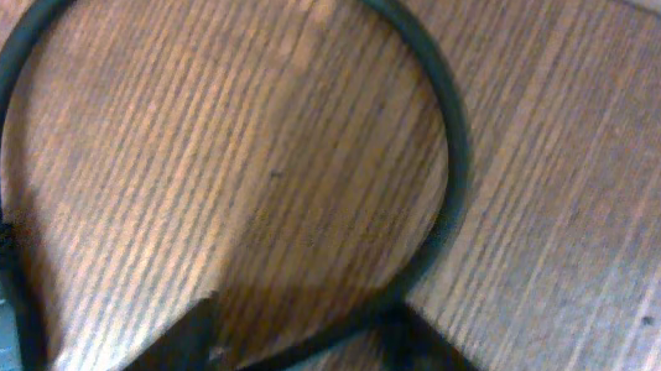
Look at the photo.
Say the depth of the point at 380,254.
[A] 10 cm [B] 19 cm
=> A
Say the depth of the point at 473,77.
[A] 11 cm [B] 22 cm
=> A
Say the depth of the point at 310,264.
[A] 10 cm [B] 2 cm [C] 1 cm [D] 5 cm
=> A
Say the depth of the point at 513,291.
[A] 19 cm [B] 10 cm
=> B
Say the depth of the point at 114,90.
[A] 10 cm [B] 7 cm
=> A
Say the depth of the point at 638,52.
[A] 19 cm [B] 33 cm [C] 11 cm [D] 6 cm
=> C
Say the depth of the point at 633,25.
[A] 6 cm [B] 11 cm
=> B
